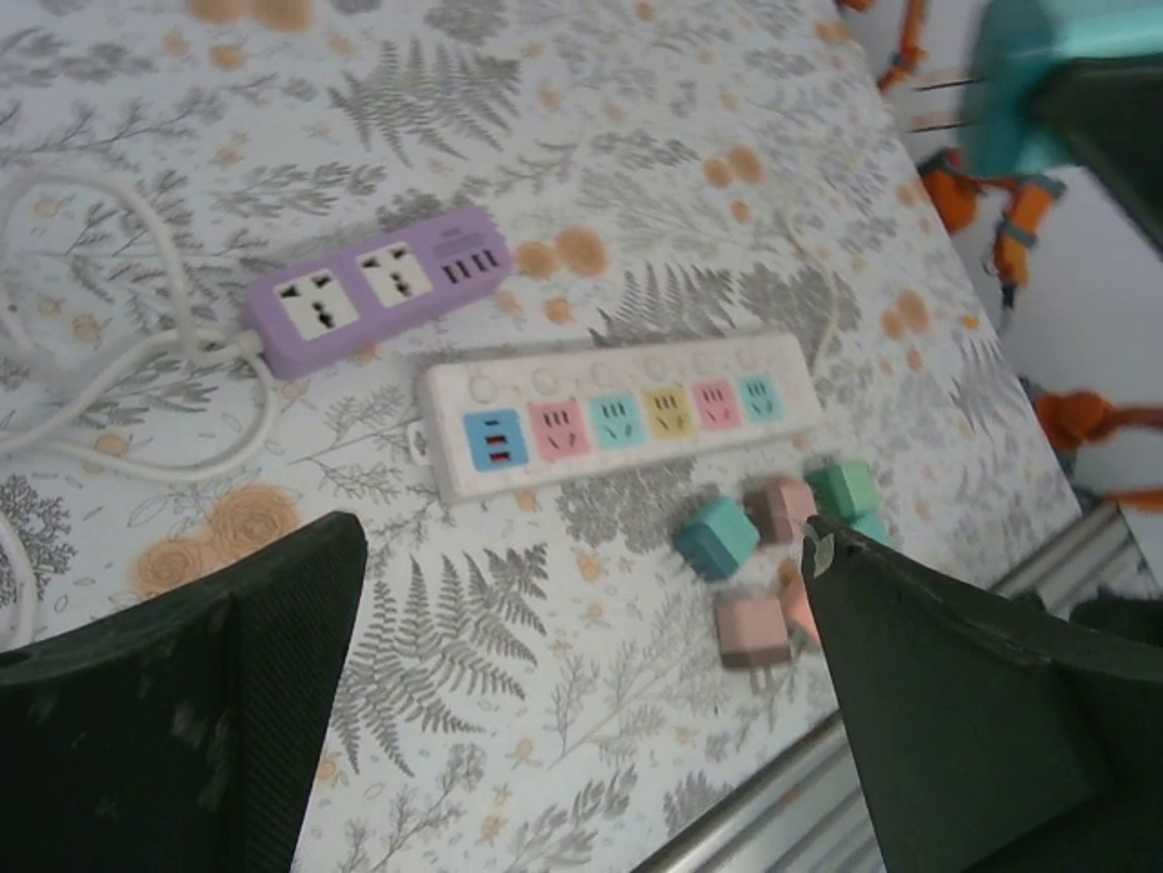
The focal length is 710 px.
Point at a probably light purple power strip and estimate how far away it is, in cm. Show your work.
Location: (317, 310)
Opposite edges: (358, 245), (397, 333)
Span in the image = sqrt((397 - 358)**2 + (333 - 245)**2) = 96 px
Actual span ~ 5.4 cm
Distance = focal length * actual span / span in the image = 710 * 5.4 / 96 = 39.9 cm
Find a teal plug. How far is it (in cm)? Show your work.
Location: (716, 541)
Opposite edges: (692, 565), (744, 513)
Span in the image = sqrt((744 - 692)**2 + (565 - 513)**2) = 74 px
Actual span ~ 4.9 cm
Distance = focal length * actual span / span in the image = 710 * 4.9 / 74 = 47.0 cm
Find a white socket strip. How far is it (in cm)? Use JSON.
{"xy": [515, 422], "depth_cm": 41.7}
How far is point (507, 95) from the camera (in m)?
0.527
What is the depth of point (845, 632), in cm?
12.2
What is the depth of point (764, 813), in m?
0.454
